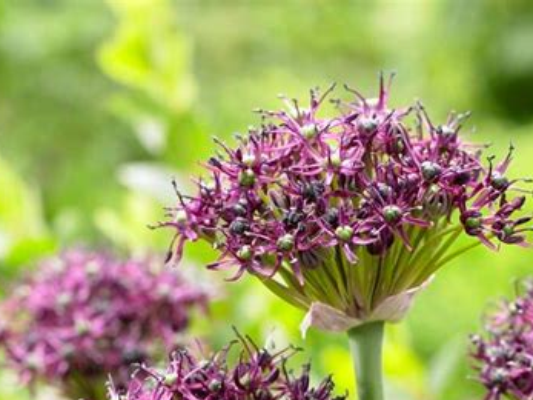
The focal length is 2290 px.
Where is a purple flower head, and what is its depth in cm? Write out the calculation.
Location: (347, 206)
Edges: (172, 216), (523, 194)
Size in pixels = √((523 - 172)² + (216 - 194)²) = 352 px
Actual size ≈ 6.4 cm
Distance = focal length × actual size / size in pixels = 2290 × 6.4 / 352 = 41.6 cm
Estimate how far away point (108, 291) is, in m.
0.54
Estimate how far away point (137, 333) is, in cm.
53.1
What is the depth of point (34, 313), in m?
0.54
